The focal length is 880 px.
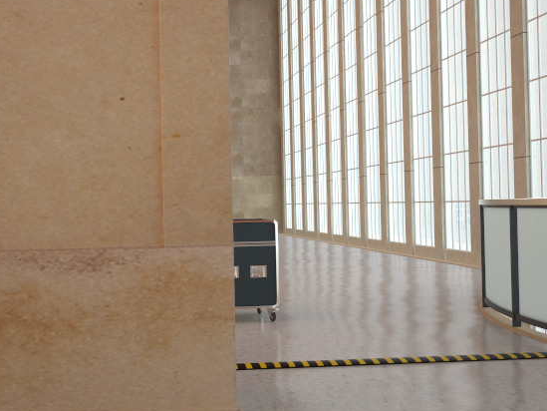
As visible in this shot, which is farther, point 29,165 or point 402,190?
point 402,190

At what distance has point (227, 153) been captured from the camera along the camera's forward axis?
7021 millimetres

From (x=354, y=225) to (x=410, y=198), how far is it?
908cm

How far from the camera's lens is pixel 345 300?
52.7 ft

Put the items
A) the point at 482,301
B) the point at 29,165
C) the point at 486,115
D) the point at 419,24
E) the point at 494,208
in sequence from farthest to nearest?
the point at 419,24, the point at 486,115, the point at 482,301, the point at 494,208, the point at 29,165

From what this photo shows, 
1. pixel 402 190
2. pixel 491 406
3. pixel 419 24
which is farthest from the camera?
pixel 402 190

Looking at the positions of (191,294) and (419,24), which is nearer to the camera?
(191,294)

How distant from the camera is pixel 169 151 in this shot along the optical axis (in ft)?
22.8

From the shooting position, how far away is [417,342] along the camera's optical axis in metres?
11.3

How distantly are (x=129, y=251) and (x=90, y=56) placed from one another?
5.16 ft

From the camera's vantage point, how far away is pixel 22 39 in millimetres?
6764

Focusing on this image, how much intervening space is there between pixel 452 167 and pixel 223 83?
2517cm

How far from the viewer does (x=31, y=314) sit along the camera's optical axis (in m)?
6.75

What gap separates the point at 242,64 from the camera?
6152 centimetres

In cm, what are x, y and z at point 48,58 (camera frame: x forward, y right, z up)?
(680, -177, 116)

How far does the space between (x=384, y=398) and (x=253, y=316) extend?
6.00 m

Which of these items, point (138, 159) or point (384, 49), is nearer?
point (138, 159)

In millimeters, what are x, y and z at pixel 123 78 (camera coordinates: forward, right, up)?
(6904, -1192, 1007)

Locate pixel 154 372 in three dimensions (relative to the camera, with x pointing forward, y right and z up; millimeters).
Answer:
(6916, -936, -1316)

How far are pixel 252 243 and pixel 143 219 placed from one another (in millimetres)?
6413

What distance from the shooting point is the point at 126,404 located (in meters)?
6.88

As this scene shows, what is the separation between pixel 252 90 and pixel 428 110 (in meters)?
29.5

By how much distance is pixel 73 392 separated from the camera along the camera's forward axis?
680 centimetres
